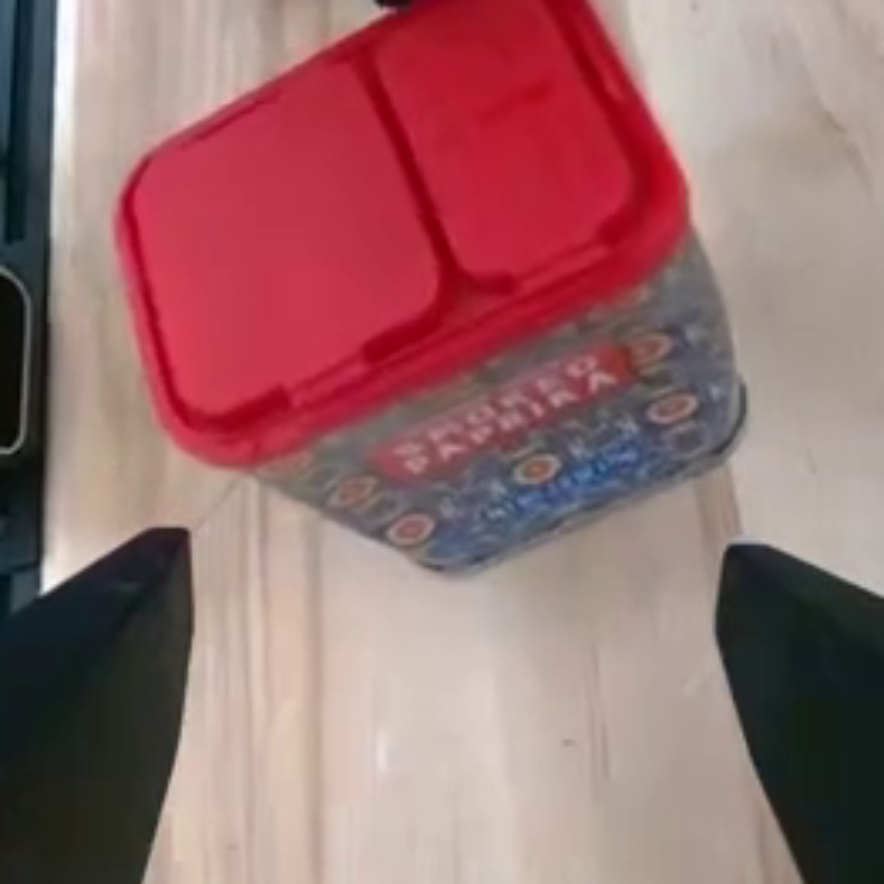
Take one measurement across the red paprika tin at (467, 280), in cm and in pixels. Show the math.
True size ≈ 6.3 cm
Edge pixels: (170, 429), (681, 173)
Size in pixels = √((681 - 170)² + (429 - 173)²) = 572 px
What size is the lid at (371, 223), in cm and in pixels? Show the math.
True size ≈ 6.3 cm
Edge pixels: (142, 345), (630, 87)
Size in pixels = √((630 - 142)² + (345 - 87)²) = 552 px
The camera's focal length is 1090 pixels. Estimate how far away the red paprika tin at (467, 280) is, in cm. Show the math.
Distance from the camera = focal length × true size / size in pixels = 1090 × 6.3 / 572 = 12.0 cm
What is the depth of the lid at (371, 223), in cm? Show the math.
Distance from the camera = focal length × true size / size in pixels = 1090 × 6.3 / 552 = 12.4 cm
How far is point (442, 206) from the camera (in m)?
0.120
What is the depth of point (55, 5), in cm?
28.8
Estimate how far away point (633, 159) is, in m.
0.114
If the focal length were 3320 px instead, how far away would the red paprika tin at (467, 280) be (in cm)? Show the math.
Distance from the camera = focal length × true size / size in pixels = 3320 × 6.3 / 572 = 36.6 cm
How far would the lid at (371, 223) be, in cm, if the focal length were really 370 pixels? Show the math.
Distance from the camera = focal length × true size / size in pixels = 370 × 6.3 / 552 = 4.2 cm
